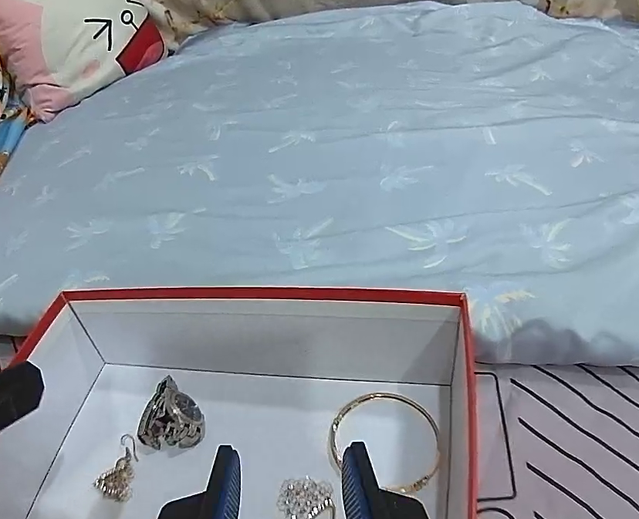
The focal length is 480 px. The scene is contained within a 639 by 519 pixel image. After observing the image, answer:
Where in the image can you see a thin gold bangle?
(387,443)

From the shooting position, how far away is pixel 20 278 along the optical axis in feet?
1.068

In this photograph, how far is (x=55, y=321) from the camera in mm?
251

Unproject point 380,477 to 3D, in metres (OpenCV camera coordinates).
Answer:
(0.030, 0.102, 0.209)

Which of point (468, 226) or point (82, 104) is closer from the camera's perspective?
point (468, 226)

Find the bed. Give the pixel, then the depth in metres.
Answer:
[441,173], 0.365 metres

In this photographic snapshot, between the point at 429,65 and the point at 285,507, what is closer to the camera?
the point at 285,507

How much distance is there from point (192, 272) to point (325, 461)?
0.488ft

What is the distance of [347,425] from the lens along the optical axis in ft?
0.773

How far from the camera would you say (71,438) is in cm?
24.7

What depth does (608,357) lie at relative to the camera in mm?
227

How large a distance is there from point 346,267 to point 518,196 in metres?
0.147

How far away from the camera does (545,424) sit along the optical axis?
8.57 inches

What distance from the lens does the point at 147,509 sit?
0.206m

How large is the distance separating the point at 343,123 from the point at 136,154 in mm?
214

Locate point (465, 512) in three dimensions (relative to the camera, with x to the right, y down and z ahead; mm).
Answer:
(50, 81, 137)

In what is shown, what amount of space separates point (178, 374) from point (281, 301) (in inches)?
3.68

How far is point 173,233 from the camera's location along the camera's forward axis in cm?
33.9
